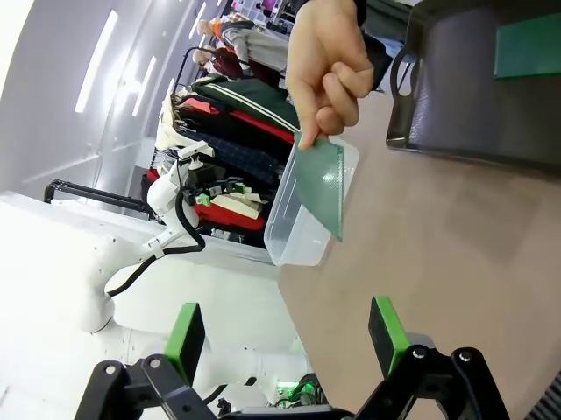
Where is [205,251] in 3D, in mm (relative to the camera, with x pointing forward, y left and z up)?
(2030, 494, -219)

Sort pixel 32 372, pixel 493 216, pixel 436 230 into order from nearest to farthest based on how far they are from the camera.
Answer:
pixel 493 216
pixel 436 230
pixel 32 372

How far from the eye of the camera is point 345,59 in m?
0.270

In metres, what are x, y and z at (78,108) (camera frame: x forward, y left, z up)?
(2.560, 2.007, 1.094)

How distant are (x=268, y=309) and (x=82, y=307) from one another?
4.650 feet

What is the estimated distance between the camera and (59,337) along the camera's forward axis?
1775 mm

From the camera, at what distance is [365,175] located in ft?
2.082

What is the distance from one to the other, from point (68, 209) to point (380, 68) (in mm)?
2231

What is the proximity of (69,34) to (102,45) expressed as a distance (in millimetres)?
770

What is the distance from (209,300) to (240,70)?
2.255 meters

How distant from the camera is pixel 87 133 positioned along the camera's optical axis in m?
3.039

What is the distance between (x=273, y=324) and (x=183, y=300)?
611 millimetres

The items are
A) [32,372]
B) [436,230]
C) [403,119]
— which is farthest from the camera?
[32,372]

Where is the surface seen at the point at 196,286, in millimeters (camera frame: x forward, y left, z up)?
(1871, 516, -420)

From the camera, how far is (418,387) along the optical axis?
0.278ft

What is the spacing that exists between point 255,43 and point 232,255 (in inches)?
79.09

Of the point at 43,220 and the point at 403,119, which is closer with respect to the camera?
the point at 403,119

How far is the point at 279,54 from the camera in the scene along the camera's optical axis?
2.795 m

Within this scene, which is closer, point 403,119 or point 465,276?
point 465,276

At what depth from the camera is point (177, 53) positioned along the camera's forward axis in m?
5.450

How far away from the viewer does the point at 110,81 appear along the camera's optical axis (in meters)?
3.158

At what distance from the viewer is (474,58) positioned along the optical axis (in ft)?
1.095
